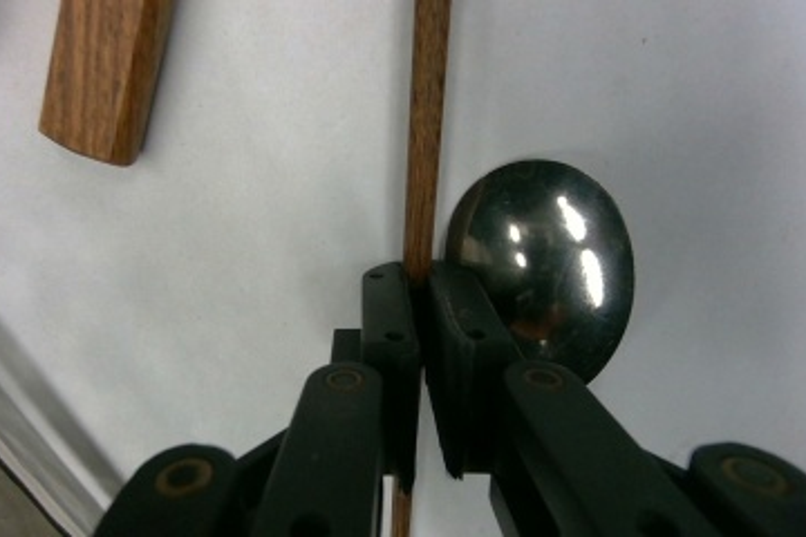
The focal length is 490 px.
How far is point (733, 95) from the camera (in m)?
0.092
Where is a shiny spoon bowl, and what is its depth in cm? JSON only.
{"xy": [536, 236], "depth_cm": 8.8}
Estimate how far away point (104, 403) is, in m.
0.121
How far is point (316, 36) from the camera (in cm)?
9.0
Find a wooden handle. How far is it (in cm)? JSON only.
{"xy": [110, 32], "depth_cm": 7.9}
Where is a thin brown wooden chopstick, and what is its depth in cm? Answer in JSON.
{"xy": [417, 162], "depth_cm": 9.7}
